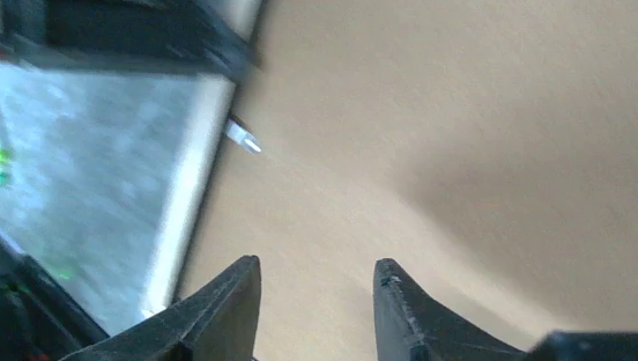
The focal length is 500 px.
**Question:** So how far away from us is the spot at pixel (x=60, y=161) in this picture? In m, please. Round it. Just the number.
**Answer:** 0.32

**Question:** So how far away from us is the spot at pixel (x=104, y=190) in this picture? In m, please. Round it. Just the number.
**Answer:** 0.30

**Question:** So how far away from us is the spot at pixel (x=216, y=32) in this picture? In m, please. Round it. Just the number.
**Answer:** 0.20

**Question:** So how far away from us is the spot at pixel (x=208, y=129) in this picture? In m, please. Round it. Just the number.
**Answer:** 0.23

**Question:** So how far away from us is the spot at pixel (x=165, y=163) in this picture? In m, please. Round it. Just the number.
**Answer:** 0.27

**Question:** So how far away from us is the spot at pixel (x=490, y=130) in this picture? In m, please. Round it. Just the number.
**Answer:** 0.17

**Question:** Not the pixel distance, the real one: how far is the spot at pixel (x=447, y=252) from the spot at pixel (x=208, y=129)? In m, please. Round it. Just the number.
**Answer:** 0.12

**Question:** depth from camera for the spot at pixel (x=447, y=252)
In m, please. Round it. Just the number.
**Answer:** 0.19

